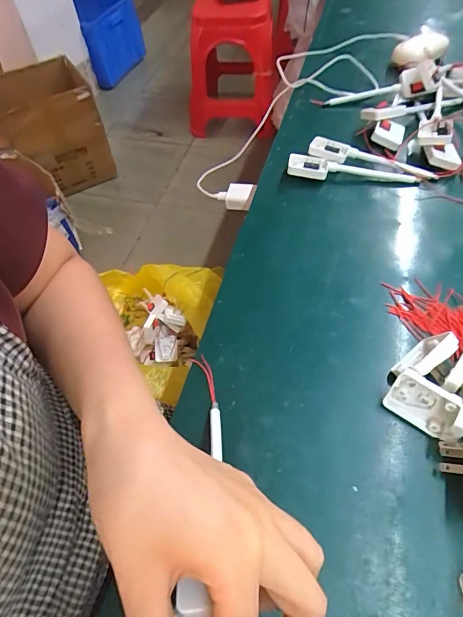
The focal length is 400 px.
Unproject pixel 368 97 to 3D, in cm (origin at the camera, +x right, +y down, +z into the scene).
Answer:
(20.2, -31.1, 59.5)

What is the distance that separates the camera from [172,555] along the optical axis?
171 millimetres

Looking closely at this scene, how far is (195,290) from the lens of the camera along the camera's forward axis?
701mm

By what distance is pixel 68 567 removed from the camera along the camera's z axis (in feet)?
0.979

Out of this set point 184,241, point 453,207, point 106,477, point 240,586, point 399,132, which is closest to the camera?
point 240,586

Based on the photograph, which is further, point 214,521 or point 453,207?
point 453,207

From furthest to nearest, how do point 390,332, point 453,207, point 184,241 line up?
point 184,241 → point 453,207 → point 390,332

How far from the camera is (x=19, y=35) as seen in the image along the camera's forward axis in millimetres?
1428

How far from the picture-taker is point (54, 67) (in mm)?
1407

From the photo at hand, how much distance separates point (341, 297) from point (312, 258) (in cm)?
5.9

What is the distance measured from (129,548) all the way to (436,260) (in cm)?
39.3

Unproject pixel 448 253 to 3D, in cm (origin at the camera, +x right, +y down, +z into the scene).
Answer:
(23.0, -5.8, 42.8)

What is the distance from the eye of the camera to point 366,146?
52.3 centimetres

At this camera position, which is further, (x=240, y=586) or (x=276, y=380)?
(x=276, y=380)

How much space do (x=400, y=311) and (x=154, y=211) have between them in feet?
4.088

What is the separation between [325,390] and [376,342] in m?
0.071

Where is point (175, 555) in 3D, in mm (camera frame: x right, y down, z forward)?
(-24, 105, 171)

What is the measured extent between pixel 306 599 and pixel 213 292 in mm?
572

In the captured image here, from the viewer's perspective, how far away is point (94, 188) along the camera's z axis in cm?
149.7

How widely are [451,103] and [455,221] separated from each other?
24.3 centimetres

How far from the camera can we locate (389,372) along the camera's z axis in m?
0.346

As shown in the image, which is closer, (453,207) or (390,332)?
(390,332)

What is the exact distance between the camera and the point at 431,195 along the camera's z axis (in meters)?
0.483
